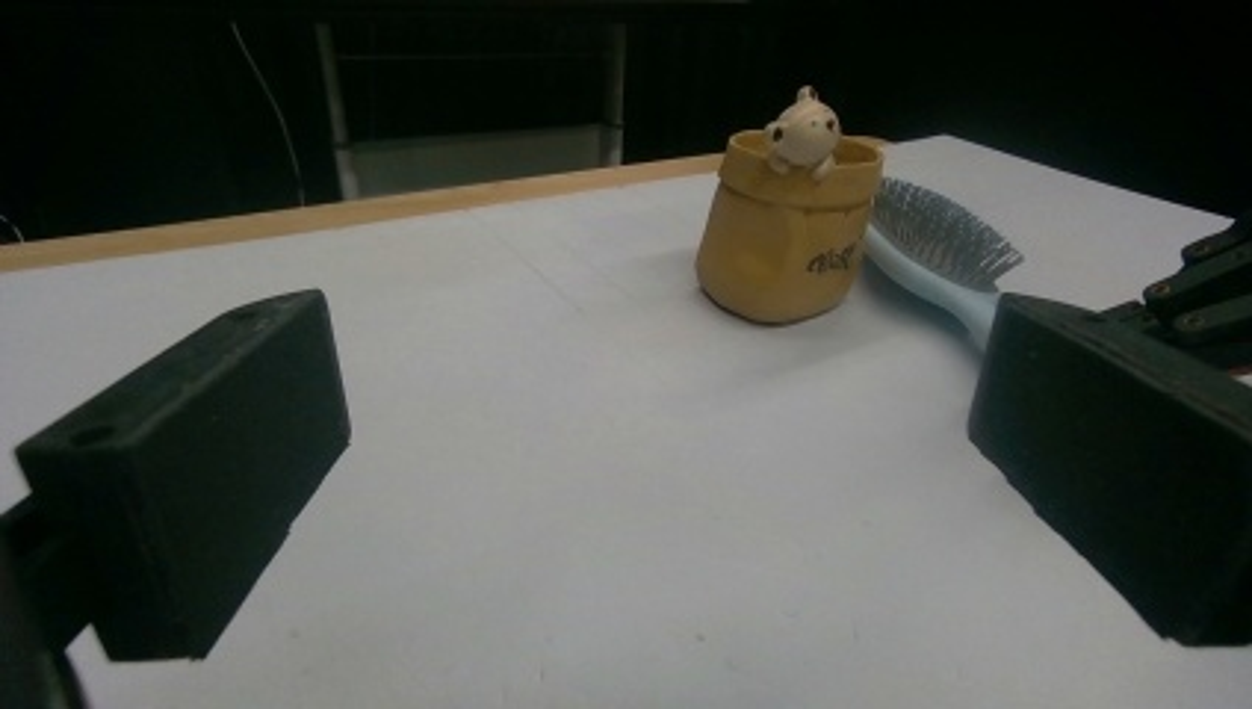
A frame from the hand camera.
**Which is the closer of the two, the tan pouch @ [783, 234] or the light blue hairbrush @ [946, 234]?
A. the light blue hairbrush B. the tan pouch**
B

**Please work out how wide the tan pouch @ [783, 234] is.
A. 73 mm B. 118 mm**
A

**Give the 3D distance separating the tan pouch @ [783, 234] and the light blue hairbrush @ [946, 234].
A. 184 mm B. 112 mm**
B

